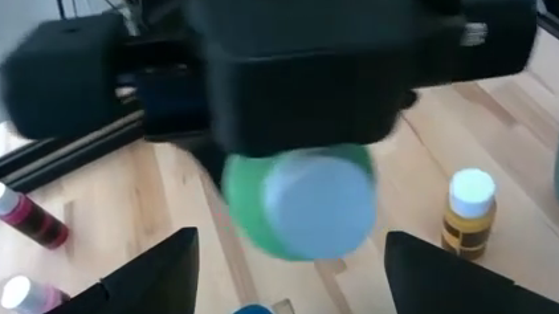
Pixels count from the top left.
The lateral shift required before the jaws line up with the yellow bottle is 13 cm right.
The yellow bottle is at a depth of 28 cm.
